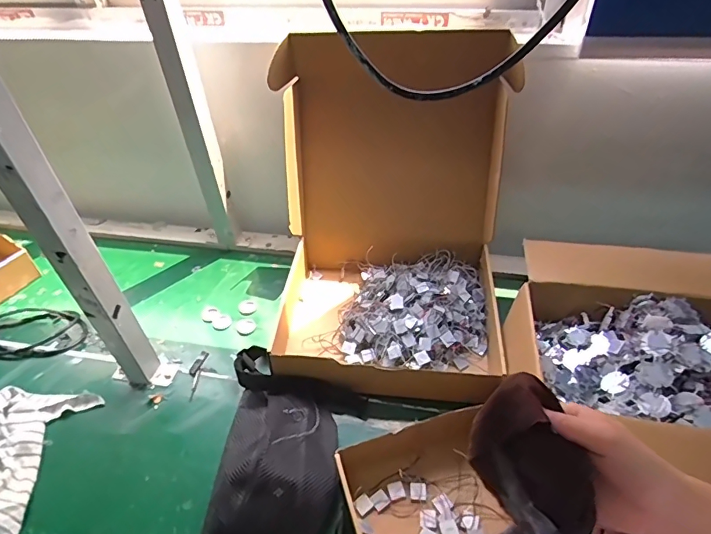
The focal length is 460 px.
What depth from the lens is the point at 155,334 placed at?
2.775ft

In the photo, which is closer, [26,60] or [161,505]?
[161,505]

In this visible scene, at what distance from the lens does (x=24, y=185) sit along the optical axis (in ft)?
1.592

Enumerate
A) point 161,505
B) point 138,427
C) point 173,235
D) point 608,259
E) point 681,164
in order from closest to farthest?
point 161,505 < point 138,427 < point 608,259 < point 681,164 < point 173,235

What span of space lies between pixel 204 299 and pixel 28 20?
640 millimetres

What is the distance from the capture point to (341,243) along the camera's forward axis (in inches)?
37.55

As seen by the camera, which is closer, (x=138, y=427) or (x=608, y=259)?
(x=138, y=427)

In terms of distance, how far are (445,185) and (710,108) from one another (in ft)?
1.455

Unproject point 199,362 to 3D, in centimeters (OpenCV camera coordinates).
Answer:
(-26.0, 15.8, 76.4)

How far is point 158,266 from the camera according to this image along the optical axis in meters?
0.977

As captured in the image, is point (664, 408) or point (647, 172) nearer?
point (664, 408)

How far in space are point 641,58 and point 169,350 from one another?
0.907 metres

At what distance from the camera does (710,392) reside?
1.849ft

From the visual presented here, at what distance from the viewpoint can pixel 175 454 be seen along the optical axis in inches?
25.97

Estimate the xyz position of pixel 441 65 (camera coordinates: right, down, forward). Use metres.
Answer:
(0.131, -0.309, 0.703)

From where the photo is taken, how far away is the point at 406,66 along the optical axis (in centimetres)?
74.0

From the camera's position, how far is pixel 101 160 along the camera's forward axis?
1011 mm

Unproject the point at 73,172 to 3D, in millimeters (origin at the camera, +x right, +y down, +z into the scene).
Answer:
(-632, -212, 1026)

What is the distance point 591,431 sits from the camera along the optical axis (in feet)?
1.065

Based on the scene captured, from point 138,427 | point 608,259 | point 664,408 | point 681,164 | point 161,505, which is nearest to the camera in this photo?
point 664,408

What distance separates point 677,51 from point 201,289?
898 mm

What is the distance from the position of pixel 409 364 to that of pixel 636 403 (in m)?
0.312

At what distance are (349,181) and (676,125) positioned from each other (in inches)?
22.93
